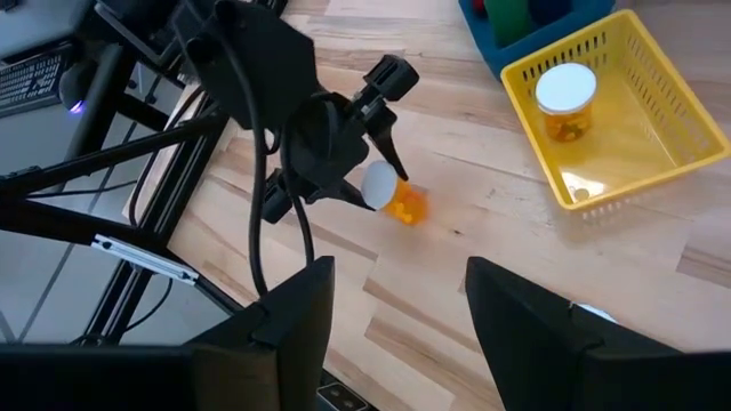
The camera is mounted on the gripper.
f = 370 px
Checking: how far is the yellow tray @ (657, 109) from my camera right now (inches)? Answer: 12.5
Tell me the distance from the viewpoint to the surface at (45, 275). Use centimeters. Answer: 249.8
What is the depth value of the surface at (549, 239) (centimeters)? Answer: 34.5
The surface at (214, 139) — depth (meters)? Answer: 0.635
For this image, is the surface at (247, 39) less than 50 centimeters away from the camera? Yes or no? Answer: yes
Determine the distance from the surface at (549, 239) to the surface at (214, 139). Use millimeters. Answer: 541
